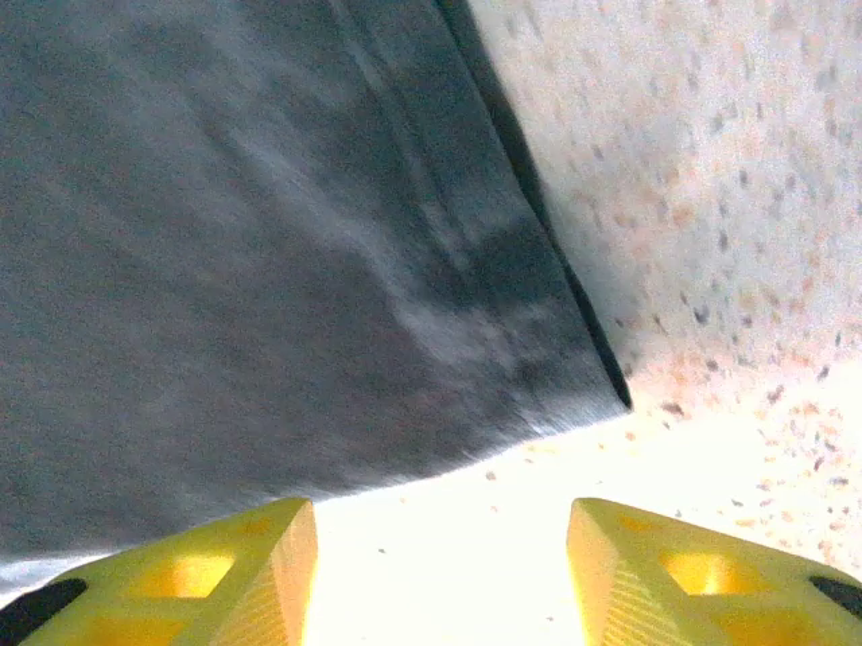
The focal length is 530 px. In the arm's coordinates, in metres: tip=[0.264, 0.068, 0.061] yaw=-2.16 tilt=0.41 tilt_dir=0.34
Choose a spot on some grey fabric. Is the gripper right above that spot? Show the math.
Grey fabric: at (283, 281)
Spot straight below the gripper: (500, 422)
Offset right in the image ≈ -0.062 m
Offset up in the image ≈ 0.035 m
Image right, in the arm's axes = (cos(yaw), sin(yaw)) = (cos(-2.16), sin(-2.16)) = (-0.556, -0.831)
Image up, in the arm's axes = (-sin(yaw), cos(yaw)) = (0.831, -0.556)
Move = offset right * image right + offset up * image up = -0.062 * (-0.556, -0.831) + 0.035 * (0.831, -0.556) = (0.064, 0.032) m
Goal = tip + move = (0.264, 0.068) + (0.064, 0.032) = (0.328, 0.100) m
Length of the move = sqrt(0.064^2 + 0.032^2) = 0.072 m
Lined up (within 0.02 m)? 0.072 >= 0.02, so no
